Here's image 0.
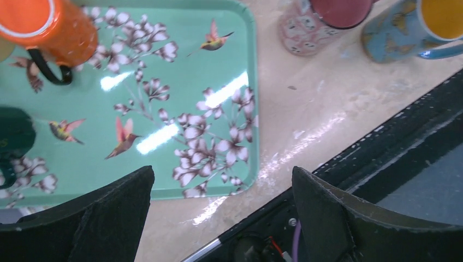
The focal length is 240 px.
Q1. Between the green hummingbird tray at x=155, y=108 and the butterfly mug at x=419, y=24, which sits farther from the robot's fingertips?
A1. the butterfly mug

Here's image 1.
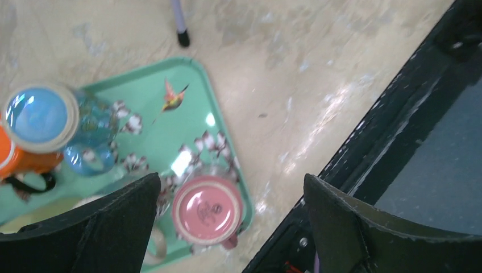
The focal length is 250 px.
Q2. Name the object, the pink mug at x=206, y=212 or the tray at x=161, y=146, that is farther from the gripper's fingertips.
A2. the tray

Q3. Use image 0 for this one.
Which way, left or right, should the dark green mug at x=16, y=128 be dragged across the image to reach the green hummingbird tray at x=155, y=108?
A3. right

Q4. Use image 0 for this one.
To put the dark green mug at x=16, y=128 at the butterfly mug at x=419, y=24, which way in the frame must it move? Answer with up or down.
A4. up

